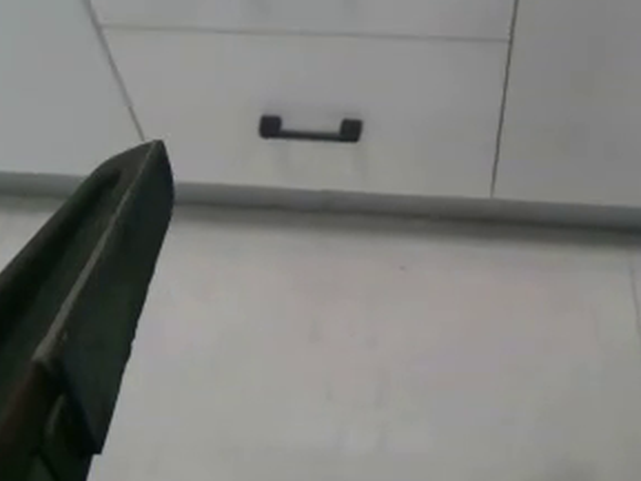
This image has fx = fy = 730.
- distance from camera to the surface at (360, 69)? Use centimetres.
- Roughly 66.0 centimetres.
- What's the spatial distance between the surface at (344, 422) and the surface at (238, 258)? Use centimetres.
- Roughly 23.9 centimetres.
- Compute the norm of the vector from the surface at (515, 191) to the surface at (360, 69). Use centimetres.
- Roughly 22.7 centimetres.
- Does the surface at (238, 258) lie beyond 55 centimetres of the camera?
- Yes.
